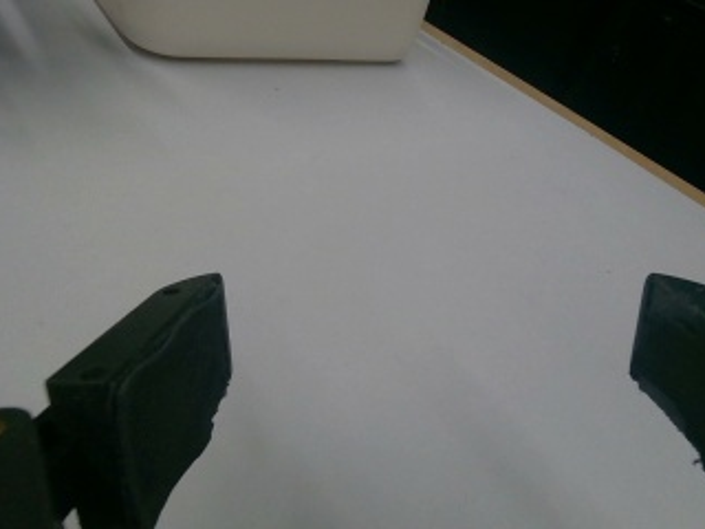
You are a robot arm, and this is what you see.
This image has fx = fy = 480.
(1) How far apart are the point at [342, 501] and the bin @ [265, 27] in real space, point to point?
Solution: ~31.1 centimeters
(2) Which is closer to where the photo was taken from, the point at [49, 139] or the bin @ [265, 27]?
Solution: The point at [49, 139]
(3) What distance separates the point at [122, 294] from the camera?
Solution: ~18.0 centimeters
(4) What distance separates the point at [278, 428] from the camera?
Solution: ~15.5 centimeters
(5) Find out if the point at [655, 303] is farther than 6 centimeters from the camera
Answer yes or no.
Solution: Yes
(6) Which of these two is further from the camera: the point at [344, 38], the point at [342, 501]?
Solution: The point at [344, 38]
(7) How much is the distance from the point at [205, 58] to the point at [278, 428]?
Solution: ~27.8 centimeters
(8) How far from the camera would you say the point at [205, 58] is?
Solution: ~33.8 centimeters
